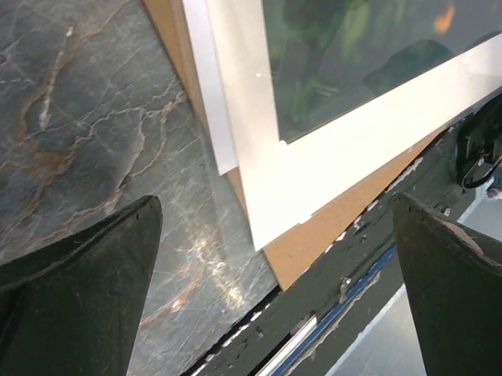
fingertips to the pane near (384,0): 13.4 cm
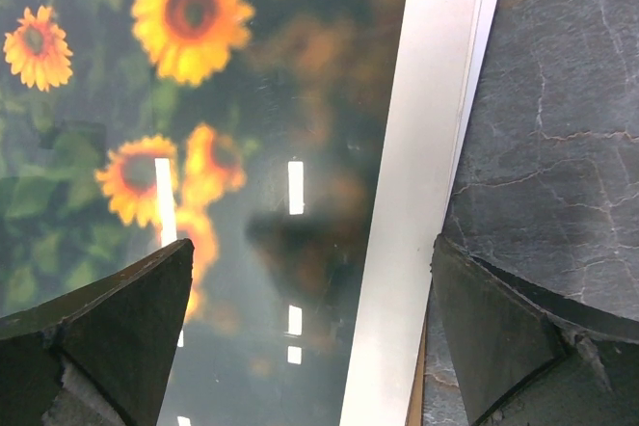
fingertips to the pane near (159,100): 9.7 cm
